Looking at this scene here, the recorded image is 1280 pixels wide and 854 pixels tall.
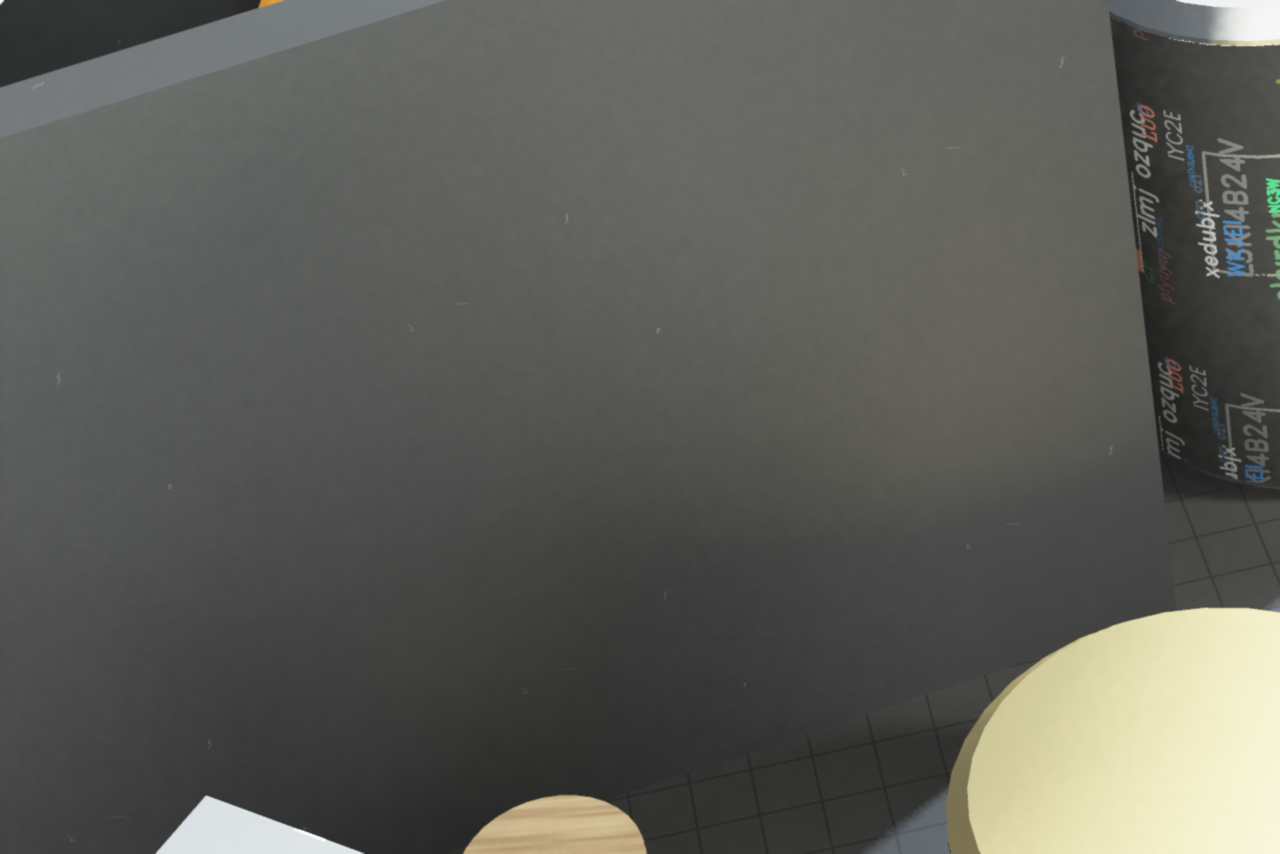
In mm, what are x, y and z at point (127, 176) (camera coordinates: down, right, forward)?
(-37, -76, 450)

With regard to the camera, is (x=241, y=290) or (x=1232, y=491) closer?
(x=241, y=290)

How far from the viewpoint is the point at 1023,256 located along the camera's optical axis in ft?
1.65

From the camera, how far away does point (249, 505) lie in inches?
19.37

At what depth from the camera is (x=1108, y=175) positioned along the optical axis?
0.50m

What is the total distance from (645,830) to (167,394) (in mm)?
129

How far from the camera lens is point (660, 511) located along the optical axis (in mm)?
515

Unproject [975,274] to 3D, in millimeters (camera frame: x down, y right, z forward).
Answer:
(-25, 56, 501)

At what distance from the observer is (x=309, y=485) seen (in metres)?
0.49

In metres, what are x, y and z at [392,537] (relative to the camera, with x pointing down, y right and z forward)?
(0.018, -0.041, 0.503)

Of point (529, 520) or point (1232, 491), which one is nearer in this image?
point (529, 520)

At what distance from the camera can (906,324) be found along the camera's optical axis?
1.653ft

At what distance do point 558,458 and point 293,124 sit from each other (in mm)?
81

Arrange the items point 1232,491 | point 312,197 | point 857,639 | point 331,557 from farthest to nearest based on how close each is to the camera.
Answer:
1. point 1232,491
2. point 857,639
3. point 331,557
4. point 312,197

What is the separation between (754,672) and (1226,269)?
11.1cm

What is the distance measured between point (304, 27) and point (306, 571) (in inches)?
3.94

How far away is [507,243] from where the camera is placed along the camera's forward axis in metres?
0.47

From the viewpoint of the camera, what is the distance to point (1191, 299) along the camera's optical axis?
21.78 inches

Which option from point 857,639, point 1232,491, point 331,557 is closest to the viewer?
point 331,557

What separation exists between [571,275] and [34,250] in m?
0.08

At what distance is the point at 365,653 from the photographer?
0.52 metres

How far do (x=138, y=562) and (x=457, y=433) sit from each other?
0.06 meters

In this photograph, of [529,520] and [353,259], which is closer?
[353,259]
